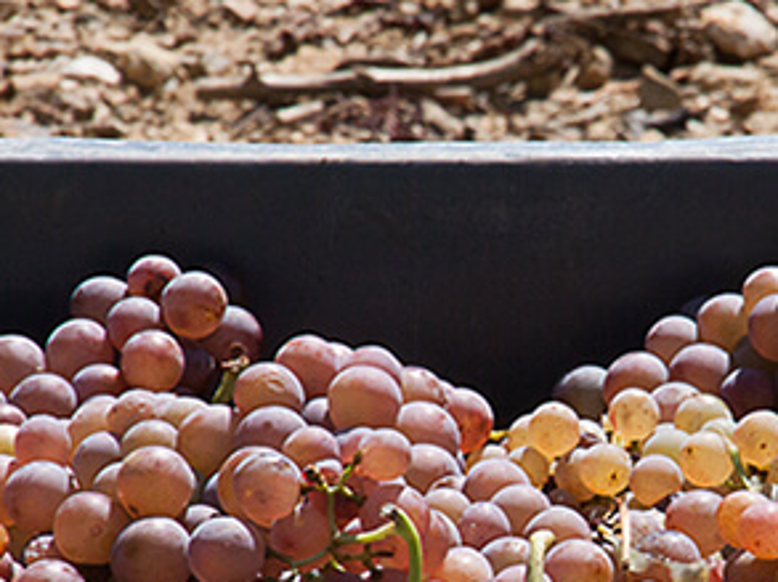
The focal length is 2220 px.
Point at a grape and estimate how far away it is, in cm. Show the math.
Position in the image: (155, 482)
Opposite edges: (115, 485), (192, 482)
Span in pixels = √((192 − 115)² + (485 − 482)²) = 77 px
Actual span ≈ 1.6 cm
Distance = focal length × actual span ÷ span in pixels = 2220 × 1.6 ÷ 77 = 46.1 cm
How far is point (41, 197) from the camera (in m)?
0.581
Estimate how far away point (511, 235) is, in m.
0.586
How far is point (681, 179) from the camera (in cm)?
58.5
